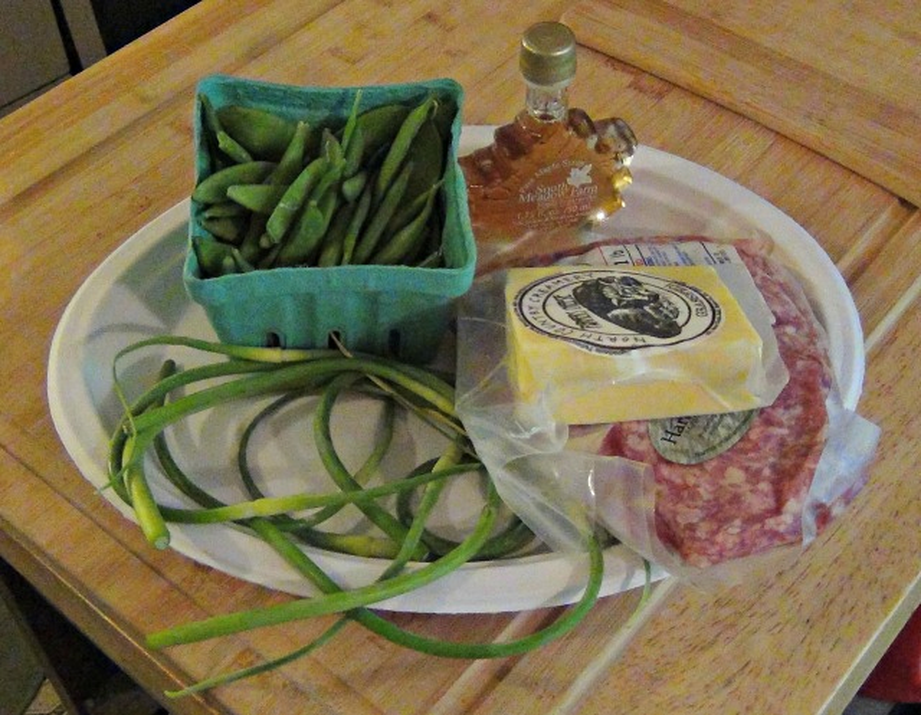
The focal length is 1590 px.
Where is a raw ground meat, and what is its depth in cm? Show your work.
Pixel: (760, 458)
Endpoints: (708, 564), (786, 271)
Size in the image = √((786 − 708)² + (564 − 271)²) = 303 px
Actual size ≈ 10.8 cm
Distance = focal length × actual size / size in the image = 1590 × 10.8 / 303 = 56.7 cm
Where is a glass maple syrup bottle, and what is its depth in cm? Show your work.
Pixel: (544, 163)
Endpoints: (518, 261), (570, 30)
Size in the image = √((570 − 518)² + (261 − 30)²) = 237 px
Actual size ≈ 10.0 cm
Distance = focal length × actual size / size in the image = 1590 × 10.0 / 237 = 67.1 cm
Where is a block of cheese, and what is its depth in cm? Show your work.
Pixel: (629, 344)
Endpoints: (508, 330), (761, 358)
Size in the image = √((761 − 508)² + (358 − 330)²) = 255 px
Actual size ≈ 9.2 cm
Distance = focal length × actual size / size in the image = 1590 × 9.2 / 255 = 57.4 cm
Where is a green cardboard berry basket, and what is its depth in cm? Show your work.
Pixel: (338, 291)
Endpoints: (287, 87), (370, 351)
Size in the image = √((370 − 287)² + (351 − 87)²) = 277 px
Actual size ≈ 10.6 cm
Distance = focal length × actual size / size in the image = 1590 × 10.6 / 277 = 60.8 cm
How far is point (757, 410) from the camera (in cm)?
57.7
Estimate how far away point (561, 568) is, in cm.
56.9
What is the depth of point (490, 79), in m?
0.768
